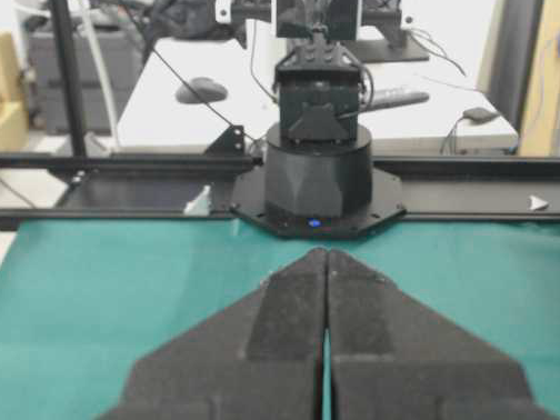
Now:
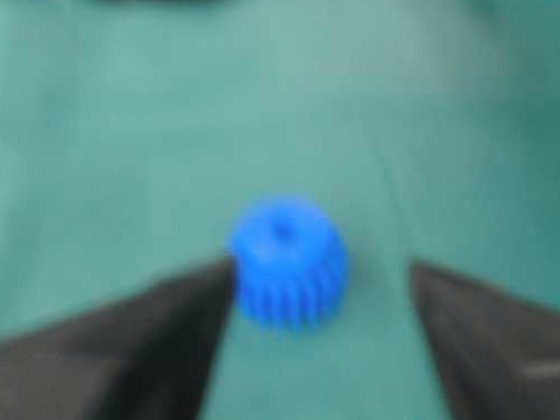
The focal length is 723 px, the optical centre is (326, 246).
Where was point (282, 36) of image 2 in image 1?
[416, 282]
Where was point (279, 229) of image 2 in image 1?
out of view
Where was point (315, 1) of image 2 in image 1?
[444, 255]
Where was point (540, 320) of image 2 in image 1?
on the gripper
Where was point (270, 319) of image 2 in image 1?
out of view
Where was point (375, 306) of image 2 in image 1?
out of view
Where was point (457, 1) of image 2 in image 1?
out of view
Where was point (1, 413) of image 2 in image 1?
on the gripper
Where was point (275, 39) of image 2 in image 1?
[410, 285]
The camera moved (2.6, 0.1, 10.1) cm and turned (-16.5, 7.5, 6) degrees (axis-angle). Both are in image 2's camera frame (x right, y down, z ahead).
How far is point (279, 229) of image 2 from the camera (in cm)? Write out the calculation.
Same point in image 1: out of view, so can't triangulate
Depth ≈ 38.3 cm
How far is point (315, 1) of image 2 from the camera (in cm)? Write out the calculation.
Same point in image 1: (444, 255)
Lens distortion: small
Without the rotation = (444, 255) rotated by (16.5, -7.5, -6) degrees = (340, 35)
Parallax in y = 35 - 1 = 34 px
Pixels from centre = 35 - 246 = -211 px
Depth = (focal length × move down - pixels from centre × move ahead) / parallax = (723 × 0.1 - (-211) × 10.1) / 34 = (72.3 - (-2131.1)) / 34 = 2203.4 / 34 = 64.8 cm
